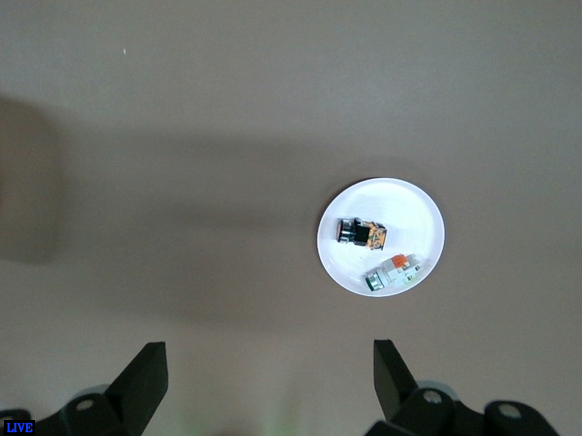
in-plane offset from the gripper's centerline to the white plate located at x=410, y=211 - right by 18 cm; up by 3 cm
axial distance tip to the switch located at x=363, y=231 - 34 cm
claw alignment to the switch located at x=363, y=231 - right by 11 cm; up by 0 cm
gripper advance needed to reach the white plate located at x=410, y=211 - 35 cm
